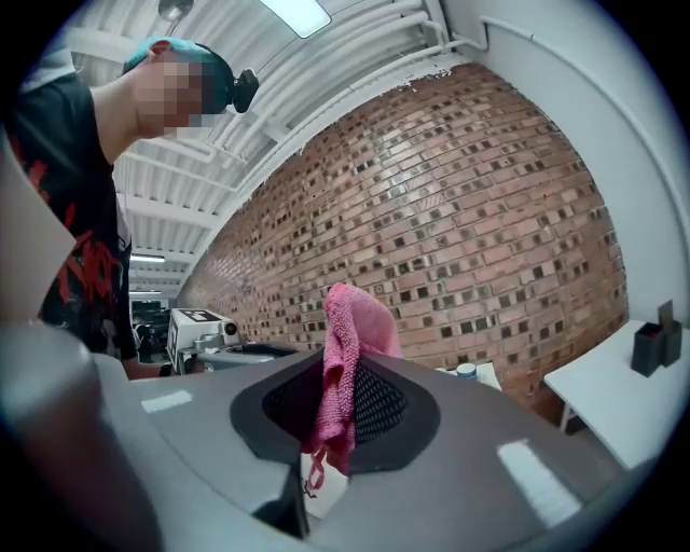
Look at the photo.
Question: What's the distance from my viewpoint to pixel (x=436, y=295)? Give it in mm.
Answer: 613 millimeters

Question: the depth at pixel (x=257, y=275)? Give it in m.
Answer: 1.256 meters

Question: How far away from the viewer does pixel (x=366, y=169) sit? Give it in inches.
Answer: 32.0 inches

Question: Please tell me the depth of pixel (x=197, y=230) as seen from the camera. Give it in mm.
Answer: 2243 millimeters

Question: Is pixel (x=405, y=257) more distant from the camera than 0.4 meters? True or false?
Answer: true

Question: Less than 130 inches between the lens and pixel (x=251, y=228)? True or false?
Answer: true

